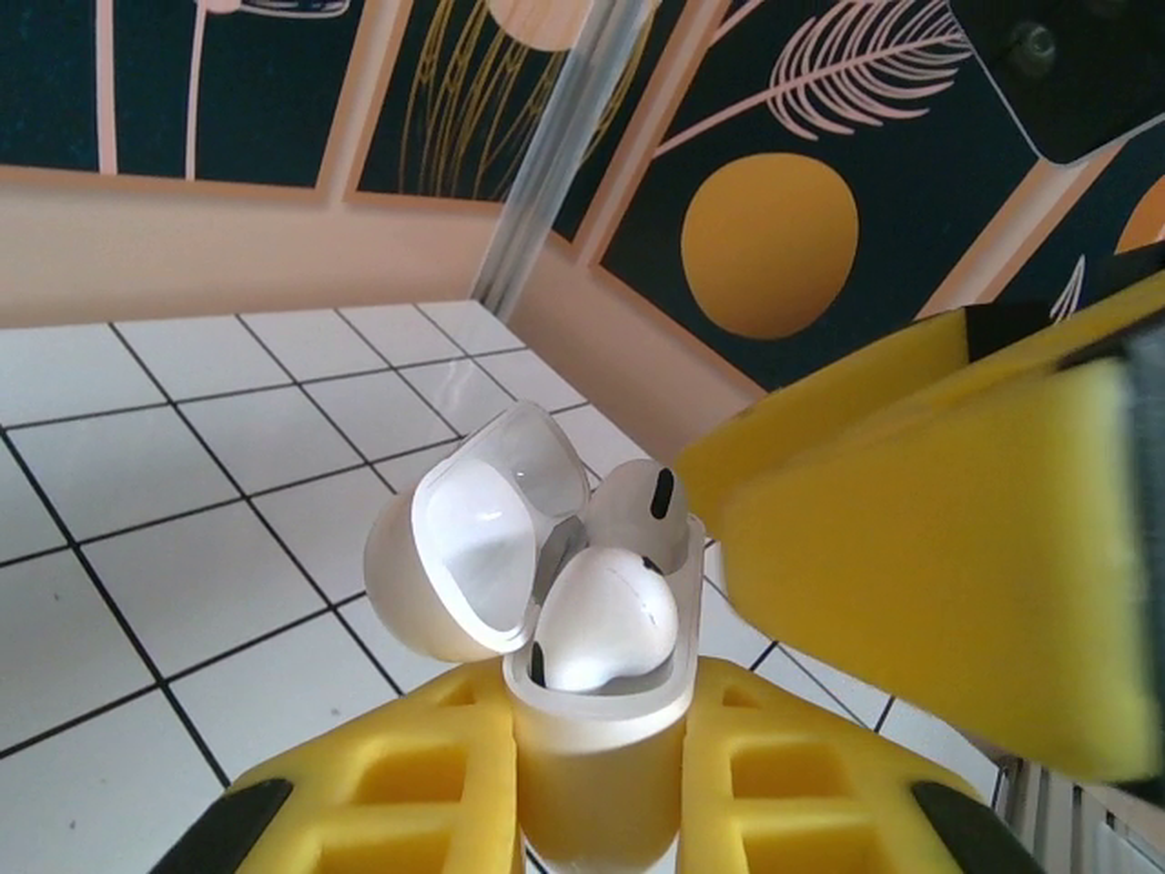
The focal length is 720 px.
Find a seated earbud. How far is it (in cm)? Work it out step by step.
Location: (608, 623)
Endpoints: (598, 687), (617, 549)
Size in pixels = sqrt((617 - 598)**2 + (687 - 549)**2) = 139 px
Actual size ~ 1.5 cm
Distance = focal length * actual size / size in pixels = 720 * 1.5 / 139 = 7.8 cm
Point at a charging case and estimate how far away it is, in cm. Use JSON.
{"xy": [455, 547], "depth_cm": 8.2}
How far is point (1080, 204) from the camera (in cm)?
55.2
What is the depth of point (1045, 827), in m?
0.570
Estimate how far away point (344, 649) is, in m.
0.416
